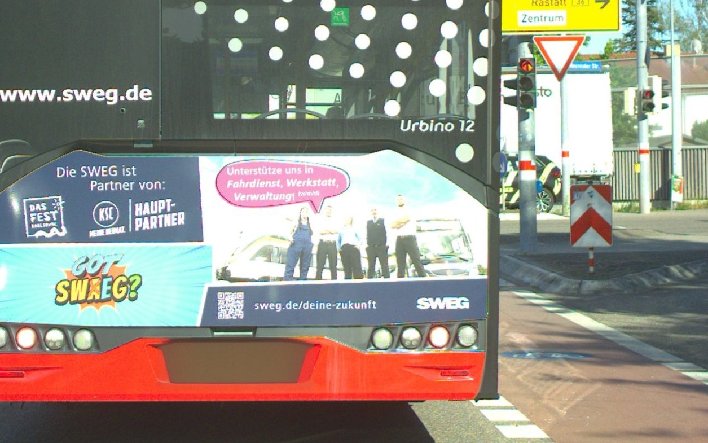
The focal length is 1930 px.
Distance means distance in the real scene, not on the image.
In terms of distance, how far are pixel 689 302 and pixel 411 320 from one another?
12.8m

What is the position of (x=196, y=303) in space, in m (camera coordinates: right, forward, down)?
(-0.74, 9.02, 0.38)

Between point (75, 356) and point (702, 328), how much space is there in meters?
10.3

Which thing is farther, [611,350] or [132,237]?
[611,350]

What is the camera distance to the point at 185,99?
9.00 m

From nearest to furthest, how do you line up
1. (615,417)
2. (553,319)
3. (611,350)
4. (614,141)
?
(615,417)
(611,350)
(553,319)
(614,141)

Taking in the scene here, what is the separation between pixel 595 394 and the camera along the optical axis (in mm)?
13174

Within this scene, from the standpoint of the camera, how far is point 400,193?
9063 millimetres

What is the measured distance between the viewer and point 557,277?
79.1 feet

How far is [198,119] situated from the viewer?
9.02 metres

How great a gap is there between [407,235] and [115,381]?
5.03 feet

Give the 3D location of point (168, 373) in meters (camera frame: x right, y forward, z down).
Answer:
(-0.87, 9.06, 0.71)

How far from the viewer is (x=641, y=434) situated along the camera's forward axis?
11068mm

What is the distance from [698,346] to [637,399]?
13.1 feet

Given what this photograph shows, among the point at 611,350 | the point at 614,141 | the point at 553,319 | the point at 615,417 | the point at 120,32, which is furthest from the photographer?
the point at 614,141

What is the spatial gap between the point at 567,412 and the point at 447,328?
321 centimetres

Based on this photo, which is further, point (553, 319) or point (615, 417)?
point (553, 319)

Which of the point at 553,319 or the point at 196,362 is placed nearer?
the point at 196,362

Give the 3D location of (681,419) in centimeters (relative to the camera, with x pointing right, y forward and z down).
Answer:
(199, 1186, 119)

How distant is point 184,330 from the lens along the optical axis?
9.05 m

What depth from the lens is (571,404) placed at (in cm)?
1248

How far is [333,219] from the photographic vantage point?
9063 millimetres

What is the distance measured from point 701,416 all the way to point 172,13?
15.9 ft
